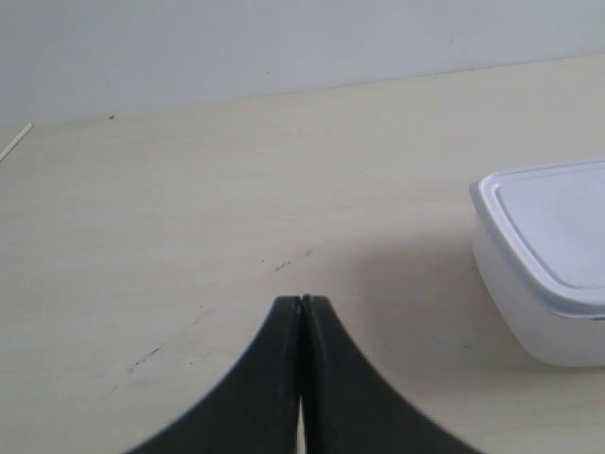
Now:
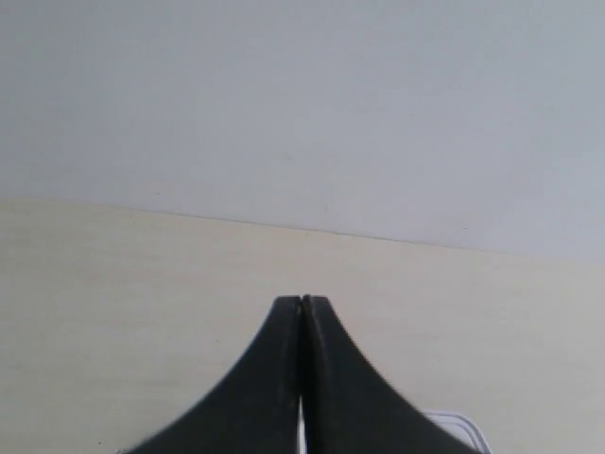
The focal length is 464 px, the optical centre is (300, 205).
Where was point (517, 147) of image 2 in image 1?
out of view
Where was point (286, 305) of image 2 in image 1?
on the gripper
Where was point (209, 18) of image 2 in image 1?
out of view
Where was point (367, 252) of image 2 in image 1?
[515, 74]
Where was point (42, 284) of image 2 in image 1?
[179, 159]
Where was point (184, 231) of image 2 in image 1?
[302, 100]
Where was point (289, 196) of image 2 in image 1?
[405, 31]
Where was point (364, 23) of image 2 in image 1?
out of view
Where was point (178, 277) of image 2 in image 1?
[305, 133]
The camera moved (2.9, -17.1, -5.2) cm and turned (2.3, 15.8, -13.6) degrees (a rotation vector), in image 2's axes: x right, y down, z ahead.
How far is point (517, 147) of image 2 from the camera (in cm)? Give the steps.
Match in image 1: out of view, so can't triangulate
Estimated depth ≈ 68.2 cm
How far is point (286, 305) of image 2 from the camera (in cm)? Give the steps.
Match in image 1: it moves with the camera, so can't triangulate
Estimated depth ≈ 10.8 cm
